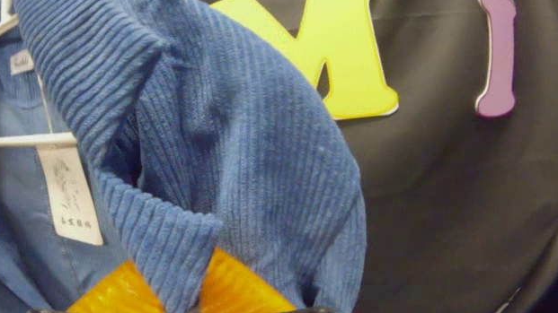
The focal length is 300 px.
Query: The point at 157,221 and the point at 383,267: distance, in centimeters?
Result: They're about 69.0 centimeters apart.
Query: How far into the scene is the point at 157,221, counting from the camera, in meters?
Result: Depth: 0.094 meters.
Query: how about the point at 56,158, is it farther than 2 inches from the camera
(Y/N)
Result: Y
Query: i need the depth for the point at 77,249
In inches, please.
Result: It's 6.0 inches away.
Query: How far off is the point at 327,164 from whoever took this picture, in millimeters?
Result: Its depth is about 123 millimeters.
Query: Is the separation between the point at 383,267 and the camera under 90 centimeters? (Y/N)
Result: Y
